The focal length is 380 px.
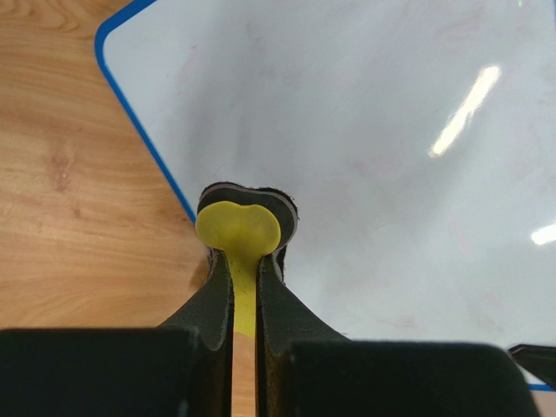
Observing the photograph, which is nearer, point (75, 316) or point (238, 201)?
point (238, 201)

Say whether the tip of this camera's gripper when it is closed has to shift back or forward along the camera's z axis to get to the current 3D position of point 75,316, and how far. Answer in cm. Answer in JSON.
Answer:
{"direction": "forward", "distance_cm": 11.7}

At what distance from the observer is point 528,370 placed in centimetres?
23.3

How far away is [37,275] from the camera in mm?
252

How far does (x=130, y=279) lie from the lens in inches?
10.86

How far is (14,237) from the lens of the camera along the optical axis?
0.798 ft

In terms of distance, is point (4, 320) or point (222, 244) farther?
point (4, 320)

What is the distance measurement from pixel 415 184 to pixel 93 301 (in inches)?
9.47

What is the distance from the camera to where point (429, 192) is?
0.454 ft

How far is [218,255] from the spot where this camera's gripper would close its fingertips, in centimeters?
1.8

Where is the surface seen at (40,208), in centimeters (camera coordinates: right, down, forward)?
(-16.4, 0.0, 24.6)

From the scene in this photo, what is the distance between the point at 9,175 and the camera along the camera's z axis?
9.30 inches

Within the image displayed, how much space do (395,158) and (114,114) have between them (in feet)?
0.657

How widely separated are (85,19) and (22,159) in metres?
0.102

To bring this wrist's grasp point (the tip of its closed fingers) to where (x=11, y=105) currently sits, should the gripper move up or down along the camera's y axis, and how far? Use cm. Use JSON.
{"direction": "up", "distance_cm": 8.8}

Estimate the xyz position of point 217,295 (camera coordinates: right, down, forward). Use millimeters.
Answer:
(-16, 23, 100)

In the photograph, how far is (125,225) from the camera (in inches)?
10.55

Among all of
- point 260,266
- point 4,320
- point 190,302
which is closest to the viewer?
point 190,302

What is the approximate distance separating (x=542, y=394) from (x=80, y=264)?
52.4cm

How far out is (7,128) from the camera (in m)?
0.231

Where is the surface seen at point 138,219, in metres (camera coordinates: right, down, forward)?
(-0.104, 0.008, 0.271)

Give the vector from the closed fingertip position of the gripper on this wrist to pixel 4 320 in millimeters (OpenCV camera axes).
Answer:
(-181, 59, 101)

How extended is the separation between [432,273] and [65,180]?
233mm

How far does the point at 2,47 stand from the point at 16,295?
165 mm

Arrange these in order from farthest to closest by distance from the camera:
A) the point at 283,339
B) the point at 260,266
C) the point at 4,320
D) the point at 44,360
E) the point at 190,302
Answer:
the point at 4,320 → the point at 260,266 → the point at 190,302 → the point at 283,339 → the point at 44,360

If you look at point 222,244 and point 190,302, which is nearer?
point 190,302

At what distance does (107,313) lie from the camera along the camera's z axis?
0.274 m
